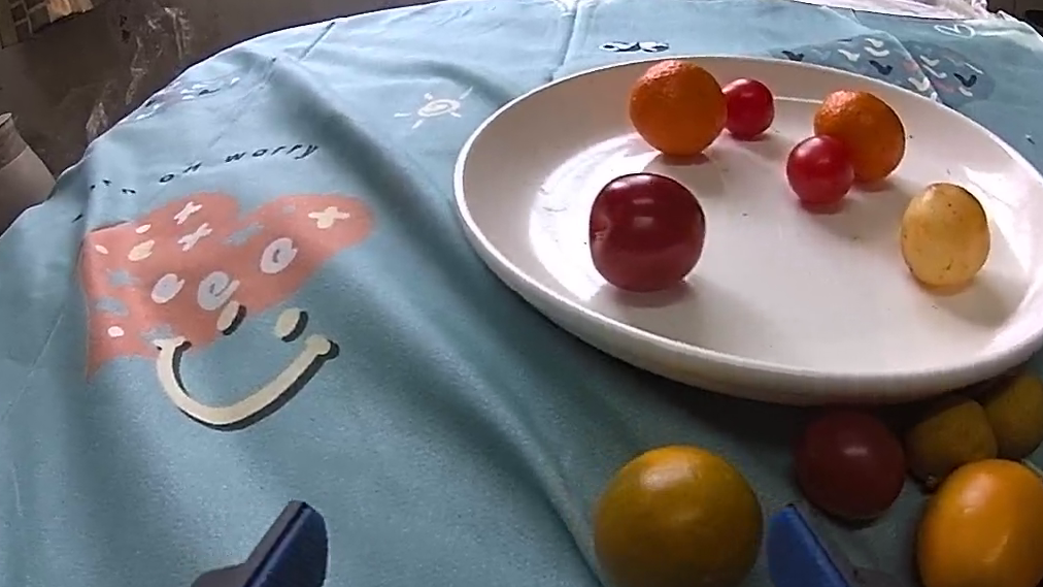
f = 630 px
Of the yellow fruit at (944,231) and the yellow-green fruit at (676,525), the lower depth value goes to the yellow-green fruit.
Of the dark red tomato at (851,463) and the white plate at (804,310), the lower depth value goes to the dark red tomato.
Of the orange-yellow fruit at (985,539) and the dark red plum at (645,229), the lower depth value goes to the orange-yellow fruit.
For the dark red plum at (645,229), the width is 0.039 m.
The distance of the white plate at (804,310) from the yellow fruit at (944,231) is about 0.060 m.
